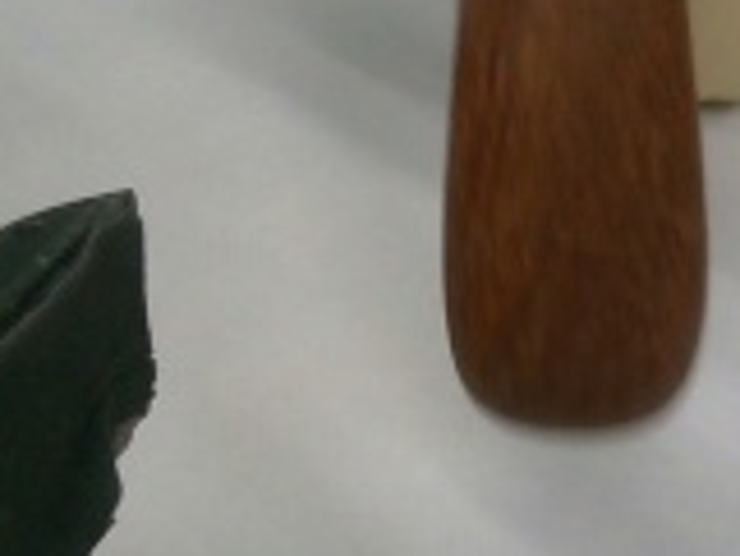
(1) Is point 103,25 nearer the camera than point 337,250 is?
Solution: no
(2) How do point 733,2 and point 259,535 compare, which is closer to the camera?
Solution: point 259,535
(3) How far off is point 452,489 from whoever took this picture? A rough figure will do.
Solution: 20 centimetres
(4) Tell me the distance between point 425,227 and point 103,25. A rough figure will do.
Solution: 13 centimetres
(5) Please tell me whether point 425,227 or point 278,57 is farther from the camera.
Solution: point 278,57
(6) Find the distance between point 452,489 and point 259,535. A rough figure will do.
Solution: 4 centimetres
